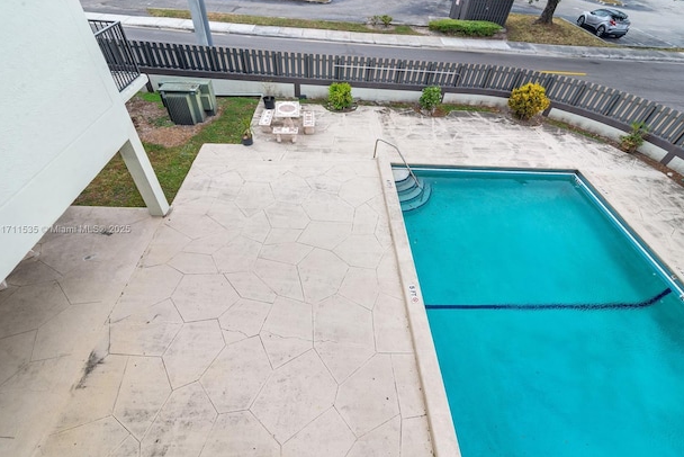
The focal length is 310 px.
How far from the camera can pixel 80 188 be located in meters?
4.92

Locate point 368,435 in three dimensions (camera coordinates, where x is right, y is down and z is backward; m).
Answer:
(0.39, 3.04, -4.58)

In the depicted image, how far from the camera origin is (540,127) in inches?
482

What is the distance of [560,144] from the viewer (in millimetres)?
11396

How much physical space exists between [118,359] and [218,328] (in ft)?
5.14

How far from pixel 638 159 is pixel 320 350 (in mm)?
13066

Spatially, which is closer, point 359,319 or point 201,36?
point 359,319

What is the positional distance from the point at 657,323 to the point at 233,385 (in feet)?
29.6

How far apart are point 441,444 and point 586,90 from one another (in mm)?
13697

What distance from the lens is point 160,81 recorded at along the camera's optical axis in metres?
12.0

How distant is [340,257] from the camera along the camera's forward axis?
22.7 feet

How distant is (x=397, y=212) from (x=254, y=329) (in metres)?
4.31

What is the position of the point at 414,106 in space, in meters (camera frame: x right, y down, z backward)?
(3.02, -5.07, -12.96)

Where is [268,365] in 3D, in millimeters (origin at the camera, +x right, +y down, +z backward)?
(-1222, 2272, -5198)

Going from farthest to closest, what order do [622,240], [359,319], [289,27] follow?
1. [289,27]
2. [622,240]
3. [359,319]

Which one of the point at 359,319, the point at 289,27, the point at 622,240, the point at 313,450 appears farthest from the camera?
the point at 289,27

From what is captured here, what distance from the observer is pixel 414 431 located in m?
4.62

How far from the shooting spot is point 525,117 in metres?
12.4

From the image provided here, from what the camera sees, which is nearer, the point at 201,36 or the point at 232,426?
the point at 232,426

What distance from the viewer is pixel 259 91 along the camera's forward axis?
40.9 feet

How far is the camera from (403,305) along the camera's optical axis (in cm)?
610

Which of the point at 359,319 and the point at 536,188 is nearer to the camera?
the point at 359,319

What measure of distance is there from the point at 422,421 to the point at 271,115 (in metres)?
9.65
